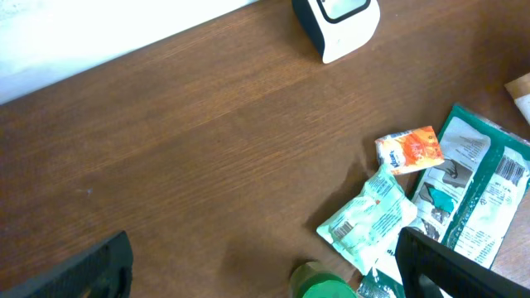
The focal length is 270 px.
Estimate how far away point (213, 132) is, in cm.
38.8
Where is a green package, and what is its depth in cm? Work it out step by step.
Location: (361, 228)
Endpoints: (339, 253), (402, 190)
Apparent size = √((402 − 339)² + (253 − 190)²) = 89 px
True size ≈ 11.3 cm
Depth = focal length × true size / apparent size = 270 × 11.3 / 89 = 34.3 cm
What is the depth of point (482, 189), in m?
0.364
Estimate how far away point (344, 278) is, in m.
0.355
